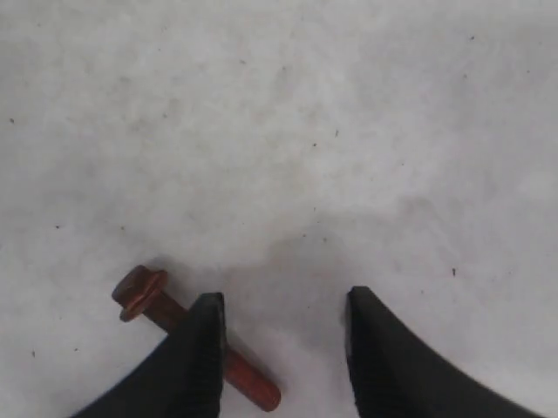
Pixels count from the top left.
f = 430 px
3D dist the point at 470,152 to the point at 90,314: 144mm.
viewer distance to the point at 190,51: 133mm.
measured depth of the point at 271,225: 149mm.
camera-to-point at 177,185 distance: 143mm.
